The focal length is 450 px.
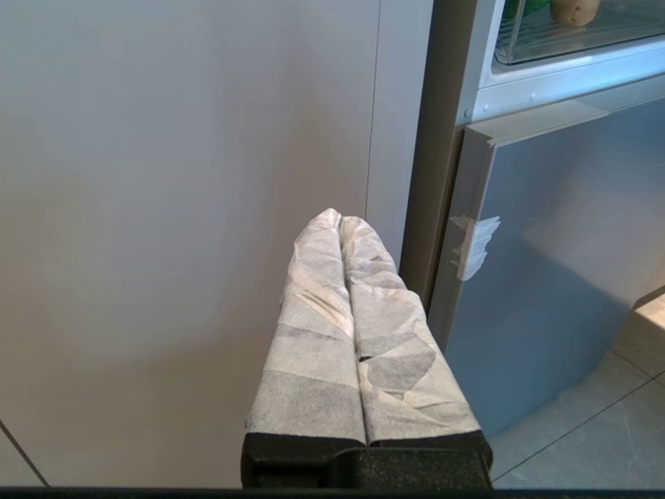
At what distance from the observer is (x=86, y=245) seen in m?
0.42

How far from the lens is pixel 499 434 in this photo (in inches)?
43.07

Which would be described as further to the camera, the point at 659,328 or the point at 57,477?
the point at 659,328

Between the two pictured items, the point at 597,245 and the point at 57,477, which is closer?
the point at 57,477

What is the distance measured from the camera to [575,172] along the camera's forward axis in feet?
2.08

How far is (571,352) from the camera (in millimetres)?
1035

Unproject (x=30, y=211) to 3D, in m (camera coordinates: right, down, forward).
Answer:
(-0.262, -0.034, 0.375)

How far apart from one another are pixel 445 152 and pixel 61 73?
0.43 metres

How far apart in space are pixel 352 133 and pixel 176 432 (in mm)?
479

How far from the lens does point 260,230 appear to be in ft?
1.70

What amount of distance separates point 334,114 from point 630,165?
1.602 feet

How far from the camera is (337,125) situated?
49.9 centimetres

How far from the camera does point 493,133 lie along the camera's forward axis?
0.54m

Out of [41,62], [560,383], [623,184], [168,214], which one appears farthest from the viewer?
[560,383]

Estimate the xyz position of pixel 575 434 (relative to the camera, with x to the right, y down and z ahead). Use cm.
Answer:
(57.5, 44.0, 111.7)

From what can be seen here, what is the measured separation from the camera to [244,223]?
501 mm

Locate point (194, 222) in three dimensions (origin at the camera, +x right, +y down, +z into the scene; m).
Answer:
(-0.144, -0.029, 0.466)

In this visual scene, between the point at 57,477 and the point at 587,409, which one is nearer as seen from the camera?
the point at 57,477

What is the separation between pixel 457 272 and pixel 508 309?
0.17m

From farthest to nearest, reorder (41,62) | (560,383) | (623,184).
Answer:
(560,383) > (623,184) > (41,62)

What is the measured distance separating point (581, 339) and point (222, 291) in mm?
838

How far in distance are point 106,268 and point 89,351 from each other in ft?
0.36

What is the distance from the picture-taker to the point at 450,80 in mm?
542
